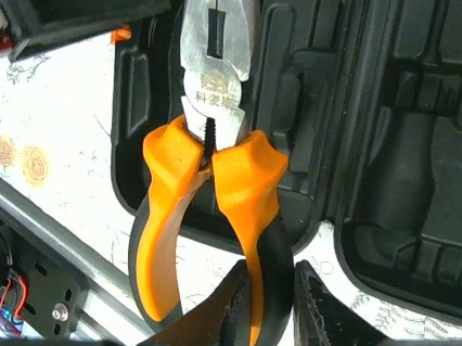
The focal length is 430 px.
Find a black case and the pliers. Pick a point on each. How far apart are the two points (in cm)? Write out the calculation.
Black case: pixel (436, 88), depth ≈ 19.6 cm
Pliers: pixel (209, 139), depth ≈ 11.9 cm
Offset across the image ≈ 10.1 cm
Depth offset = 19.6 - 11.9 = 7.7 cm
Distance = sqrt(offset across the image^2 + depth offset^2) = sqrt(10.1^2 + 7.7^2) = 12.7 cm
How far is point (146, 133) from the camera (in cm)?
27.9
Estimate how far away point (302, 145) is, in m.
0.223
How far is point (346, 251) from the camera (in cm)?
22.9
